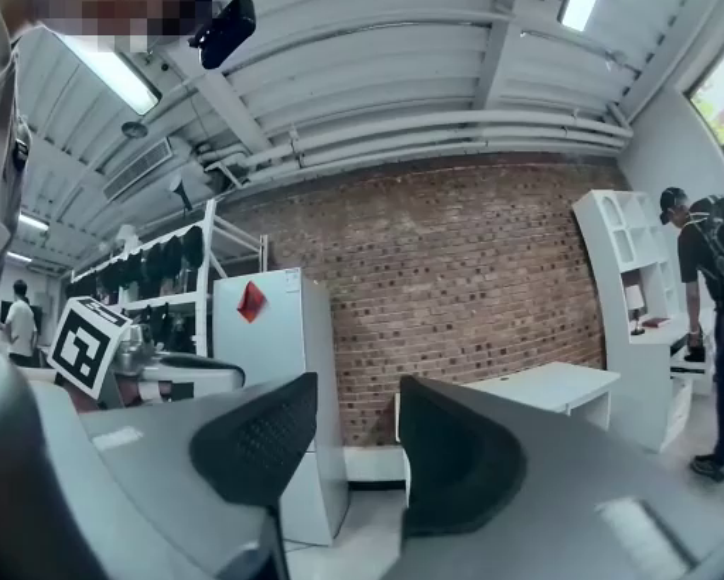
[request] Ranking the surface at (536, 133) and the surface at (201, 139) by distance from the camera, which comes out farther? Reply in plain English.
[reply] Ranking the surface at (536, 133) and the surface at (201, 139) by depth, the farther comes out as the surface at (201, 139).
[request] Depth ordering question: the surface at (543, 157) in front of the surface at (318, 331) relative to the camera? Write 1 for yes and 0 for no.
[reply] 0
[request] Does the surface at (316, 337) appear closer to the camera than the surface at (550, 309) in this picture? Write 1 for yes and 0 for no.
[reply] 1
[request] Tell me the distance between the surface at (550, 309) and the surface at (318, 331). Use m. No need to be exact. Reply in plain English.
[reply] The straight-line distance between the surface at (550, 309) and the surface at (318, 331) is 1.61 metres.
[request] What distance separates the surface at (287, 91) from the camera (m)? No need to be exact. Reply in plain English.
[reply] The distance between the lens and the surface at (287, 91) is 1.18 metres.
